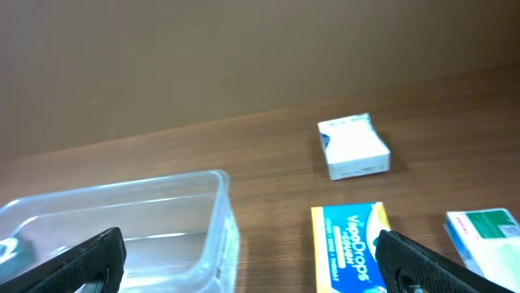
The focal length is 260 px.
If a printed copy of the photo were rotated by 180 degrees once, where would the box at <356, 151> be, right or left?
left
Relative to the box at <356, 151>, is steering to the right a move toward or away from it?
toward
